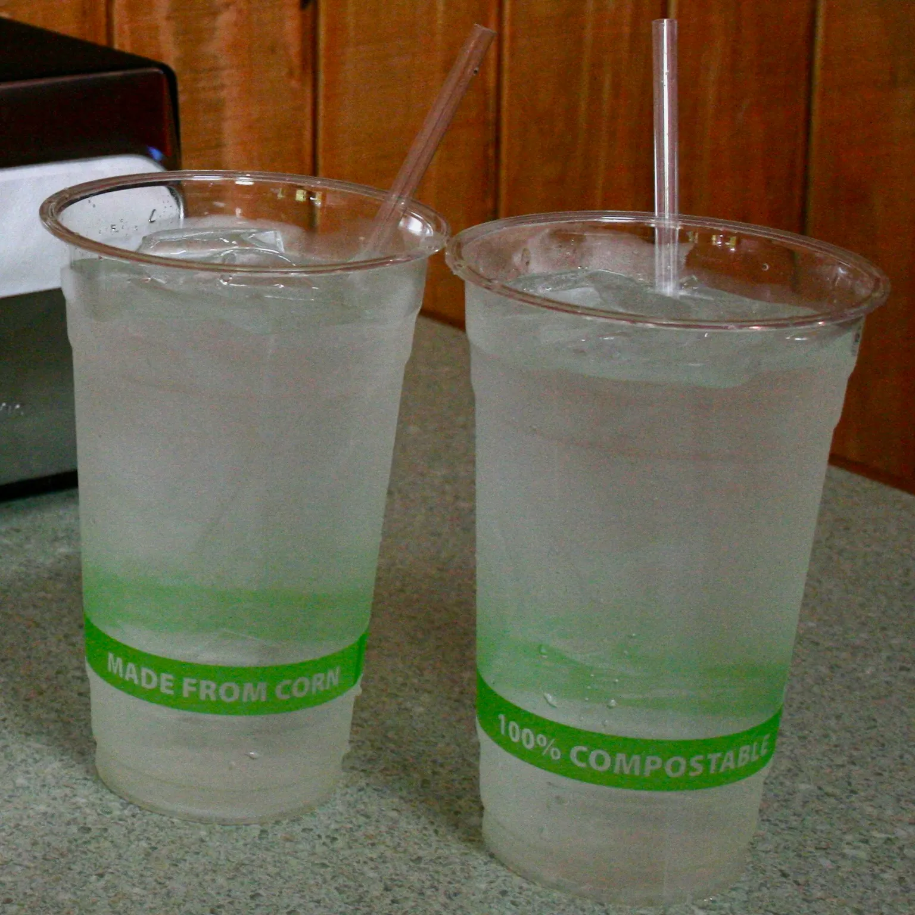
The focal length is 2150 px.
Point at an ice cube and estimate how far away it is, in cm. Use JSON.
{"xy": [221, 244], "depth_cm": 52.5}
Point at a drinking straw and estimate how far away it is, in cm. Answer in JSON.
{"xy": [665, 153], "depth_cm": 49.8}
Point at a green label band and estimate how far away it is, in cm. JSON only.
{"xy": [625, 751], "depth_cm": 47.3}
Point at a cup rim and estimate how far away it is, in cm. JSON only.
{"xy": [657, 220], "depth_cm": 50.4}
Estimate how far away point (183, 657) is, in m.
0.49
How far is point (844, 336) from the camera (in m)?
0.46
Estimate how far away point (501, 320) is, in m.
0.46
